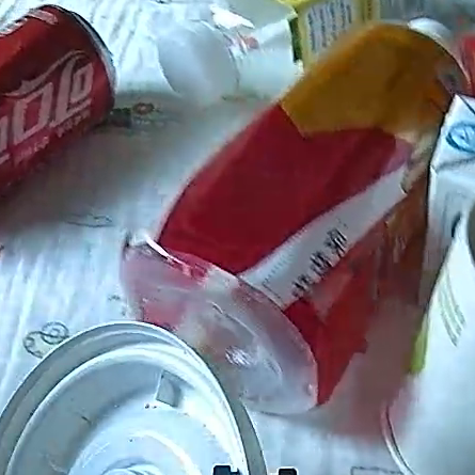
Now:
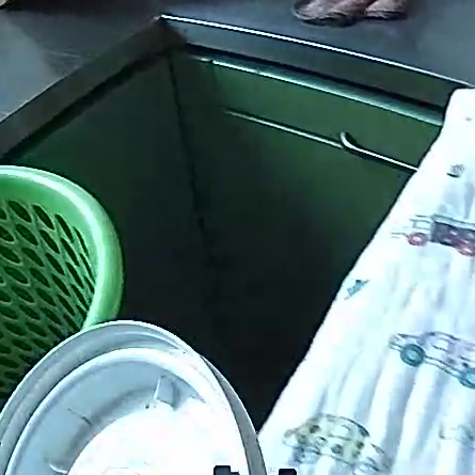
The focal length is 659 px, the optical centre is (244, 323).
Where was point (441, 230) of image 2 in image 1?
out of view
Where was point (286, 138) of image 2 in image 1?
out of view
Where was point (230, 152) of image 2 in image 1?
out of view
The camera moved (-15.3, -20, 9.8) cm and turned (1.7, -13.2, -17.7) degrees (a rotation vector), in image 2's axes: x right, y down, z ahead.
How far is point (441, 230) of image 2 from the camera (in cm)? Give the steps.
In image 1: out of view, so can't triangulate
Depth by eye ≈ 36.5 cm
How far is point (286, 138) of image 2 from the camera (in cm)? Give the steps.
In image 1: out of view, so can't triangulate
Depth by eye ≈ 66.7 cm
